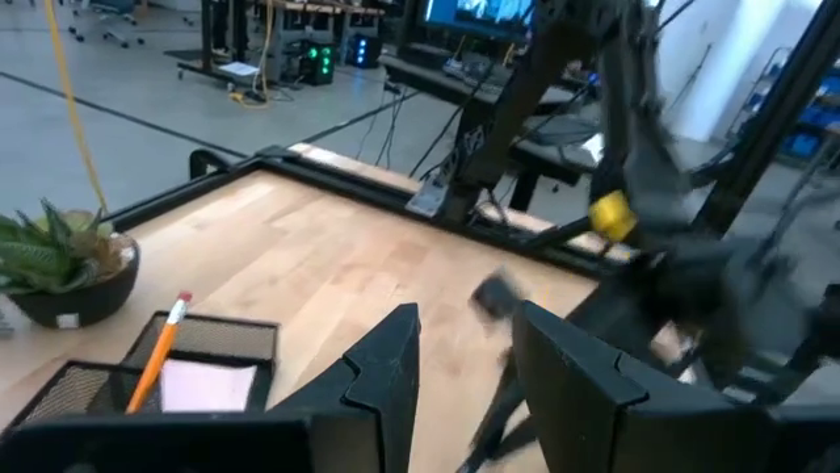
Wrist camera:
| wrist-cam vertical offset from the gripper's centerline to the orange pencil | down 10.1 centimeters |
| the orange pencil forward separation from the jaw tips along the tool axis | 11.1 centimeters |
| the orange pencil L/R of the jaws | left |
